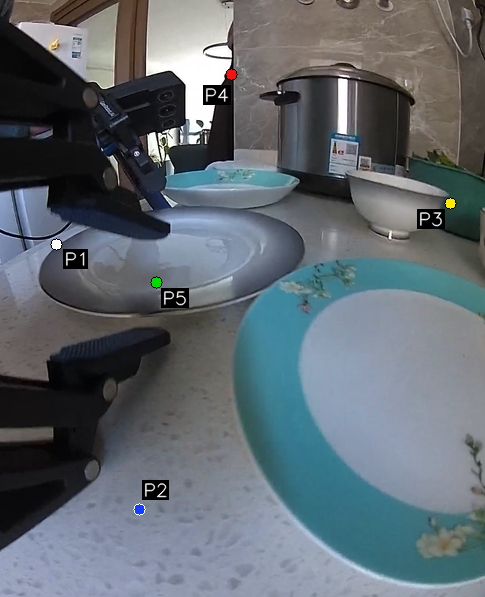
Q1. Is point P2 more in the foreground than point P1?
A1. Yep

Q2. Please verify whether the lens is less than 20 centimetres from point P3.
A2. Nope

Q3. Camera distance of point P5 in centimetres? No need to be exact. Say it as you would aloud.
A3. Eighteen centimetres

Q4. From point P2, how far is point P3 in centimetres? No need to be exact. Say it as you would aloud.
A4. Forty-six centimetres

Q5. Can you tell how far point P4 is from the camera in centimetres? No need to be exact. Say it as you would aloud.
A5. Sixty centimetres

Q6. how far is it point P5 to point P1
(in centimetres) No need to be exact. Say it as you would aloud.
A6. Sixteen centimetres

